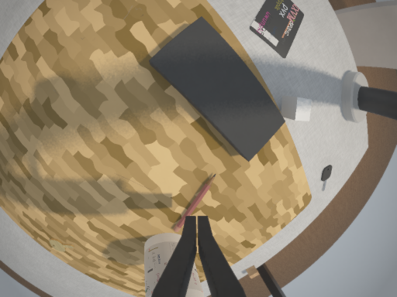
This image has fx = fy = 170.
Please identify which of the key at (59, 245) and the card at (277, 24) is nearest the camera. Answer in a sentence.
Of the key at (59, 245) and the card at (277, 24), the lower depth value goes to the card.

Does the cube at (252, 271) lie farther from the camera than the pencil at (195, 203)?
Yep.

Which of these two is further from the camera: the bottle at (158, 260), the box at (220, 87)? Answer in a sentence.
Of the pair the bottle at (158, 260) and the box at (220, 87), the one farther out is the bottle.

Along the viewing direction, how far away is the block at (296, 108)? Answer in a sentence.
The camera sees the block at (296, 108) at a depth of 14.7 centimetres.

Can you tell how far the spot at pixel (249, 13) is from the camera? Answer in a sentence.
In this image, the depth of the spot at pixel (249, 13) is roughly 12.9 centimetres.

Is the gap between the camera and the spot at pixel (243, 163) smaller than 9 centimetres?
Nope.

